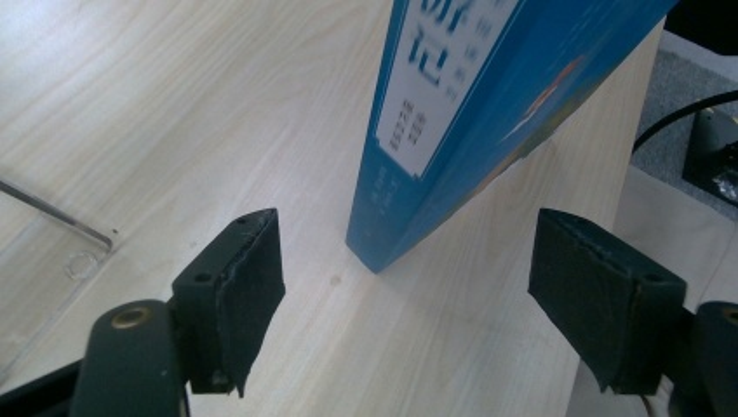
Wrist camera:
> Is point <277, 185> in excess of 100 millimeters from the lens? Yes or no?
yes
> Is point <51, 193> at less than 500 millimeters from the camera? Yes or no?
yes
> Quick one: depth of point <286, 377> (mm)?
approx. 201 millimeters
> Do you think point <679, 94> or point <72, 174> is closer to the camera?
point <72, 174>
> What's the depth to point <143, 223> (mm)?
approx. 219 millimeters
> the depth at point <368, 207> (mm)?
approx. 163 millimeters
